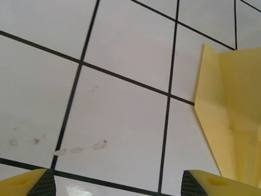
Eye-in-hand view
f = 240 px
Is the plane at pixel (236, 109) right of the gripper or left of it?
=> right
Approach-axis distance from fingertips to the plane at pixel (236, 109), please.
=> 7.0 inches
